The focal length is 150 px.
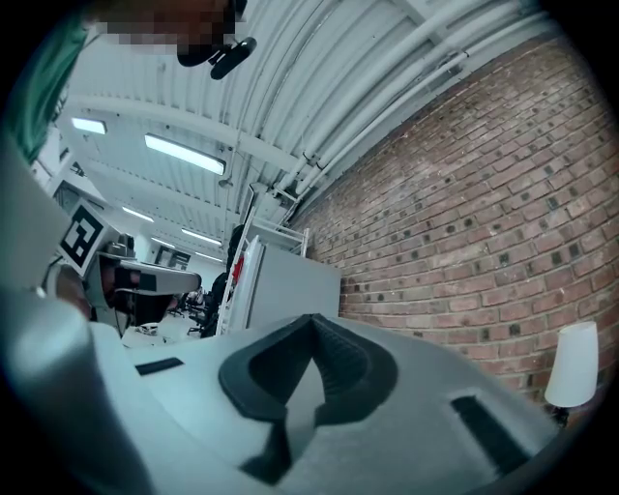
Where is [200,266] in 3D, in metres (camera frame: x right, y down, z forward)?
(-4.120, 0.889, 4.611)

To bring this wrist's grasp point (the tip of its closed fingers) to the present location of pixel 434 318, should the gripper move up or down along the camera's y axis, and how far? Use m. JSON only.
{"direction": "down", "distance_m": 0.238}

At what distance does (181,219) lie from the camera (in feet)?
10.641

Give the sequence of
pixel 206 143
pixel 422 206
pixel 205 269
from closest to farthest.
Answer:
pixel 422 206 < pixel 206 143 < pixel 205 269

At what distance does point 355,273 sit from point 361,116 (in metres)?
1.141

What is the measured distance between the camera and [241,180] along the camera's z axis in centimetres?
207.4

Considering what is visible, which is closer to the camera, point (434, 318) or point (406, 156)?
point (434, 318)

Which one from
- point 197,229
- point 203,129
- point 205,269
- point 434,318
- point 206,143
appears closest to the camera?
point 434,318

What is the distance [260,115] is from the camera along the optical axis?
120.3 centimetres

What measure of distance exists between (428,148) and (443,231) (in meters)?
0.528

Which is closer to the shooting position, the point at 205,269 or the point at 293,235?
the point at 293,235

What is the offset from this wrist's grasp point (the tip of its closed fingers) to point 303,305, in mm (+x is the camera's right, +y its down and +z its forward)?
(-36, 262, 579)

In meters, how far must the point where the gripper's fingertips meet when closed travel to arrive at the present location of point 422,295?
0.628

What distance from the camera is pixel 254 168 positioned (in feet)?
6.159

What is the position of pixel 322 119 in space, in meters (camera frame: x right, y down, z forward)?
(0.110, -1.262, 1.232)

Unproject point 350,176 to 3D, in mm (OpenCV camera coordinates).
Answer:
(363, -620, 1276)

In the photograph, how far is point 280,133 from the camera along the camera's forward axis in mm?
1410

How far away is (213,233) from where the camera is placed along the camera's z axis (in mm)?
3699

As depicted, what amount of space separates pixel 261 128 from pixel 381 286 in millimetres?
1909

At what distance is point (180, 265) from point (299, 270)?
5912 mm

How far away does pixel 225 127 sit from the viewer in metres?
1.206

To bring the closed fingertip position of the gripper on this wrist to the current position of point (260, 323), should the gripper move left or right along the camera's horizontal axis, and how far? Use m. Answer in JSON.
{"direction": "left", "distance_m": 0.211}

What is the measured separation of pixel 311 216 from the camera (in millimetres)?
1746

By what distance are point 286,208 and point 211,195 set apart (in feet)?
5.341

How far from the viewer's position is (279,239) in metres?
1.474

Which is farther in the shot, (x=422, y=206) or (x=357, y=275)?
(x=357, y=275)

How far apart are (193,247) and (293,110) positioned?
510.9 cm
